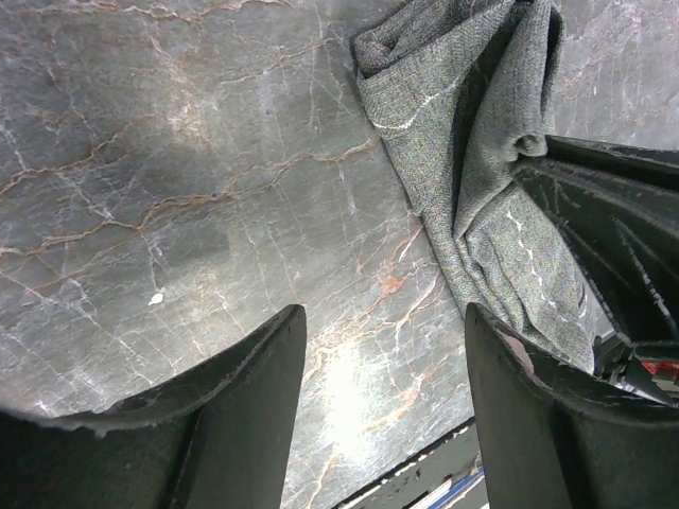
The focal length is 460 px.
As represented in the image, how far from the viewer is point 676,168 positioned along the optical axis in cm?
13.0

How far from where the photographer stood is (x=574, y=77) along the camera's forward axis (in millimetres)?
250

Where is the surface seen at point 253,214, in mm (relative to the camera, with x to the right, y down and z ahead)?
(-30, -14, 168)

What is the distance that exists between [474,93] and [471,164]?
28 millimetres

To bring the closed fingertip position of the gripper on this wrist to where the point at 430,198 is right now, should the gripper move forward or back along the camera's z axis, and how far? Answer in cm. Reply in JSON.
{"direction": "forward", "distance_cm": 4.6}

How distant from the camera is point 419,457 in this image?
301 millimetres

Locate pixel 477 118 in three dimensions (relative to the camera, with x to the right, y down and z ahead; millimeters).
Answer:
(54, -53, 173)

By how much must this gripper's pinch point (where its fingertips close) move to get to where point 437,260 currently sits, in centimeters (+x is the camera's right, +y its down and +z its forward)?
(3.7, -1.6, 8.8)

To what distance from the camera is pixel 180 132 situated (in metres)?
0.14

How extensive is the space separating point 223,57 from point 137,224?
5.7 cm

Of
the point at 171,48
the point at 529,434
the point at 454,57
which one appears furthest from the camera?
the point at 454,57

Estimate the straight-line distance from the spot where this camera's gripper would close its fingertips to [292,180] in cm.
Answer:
6.1

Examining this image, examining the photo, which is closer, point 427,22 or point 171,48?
point 171,48

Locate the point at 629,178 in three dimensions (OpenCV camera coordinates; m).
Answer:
(0.096, -0.025, 0.142)

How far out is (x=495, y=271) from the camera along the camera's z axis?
0.777 ft

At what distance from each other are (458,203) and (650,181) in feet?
0.24

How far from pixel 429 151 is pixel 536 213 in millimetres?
102

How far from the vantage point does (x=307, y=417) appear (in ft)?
0.73

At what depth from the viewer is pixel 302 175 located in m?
0.17

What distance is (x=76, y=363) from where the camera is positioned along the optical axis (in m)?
0.15

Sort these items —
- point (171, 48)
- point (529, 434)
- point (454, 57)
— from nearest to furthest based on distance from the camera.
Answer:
point (529, 434)
point (171, 48)
point (454, 57)

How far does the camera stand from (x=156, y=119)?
5.48 inches

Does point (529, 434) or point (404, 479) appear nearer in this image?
point (529, 434)

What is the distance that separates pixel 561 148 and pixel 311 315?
0.394 ft

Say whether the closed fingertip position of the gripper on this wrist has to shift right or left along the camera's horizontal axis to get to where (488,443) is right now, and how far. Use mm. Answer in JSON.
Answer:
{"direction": "right", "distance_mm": 22}

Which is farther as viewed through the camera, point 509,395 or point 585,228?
point 585,228

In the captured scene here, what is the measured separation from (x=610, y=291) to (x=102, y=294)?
171 millimetres
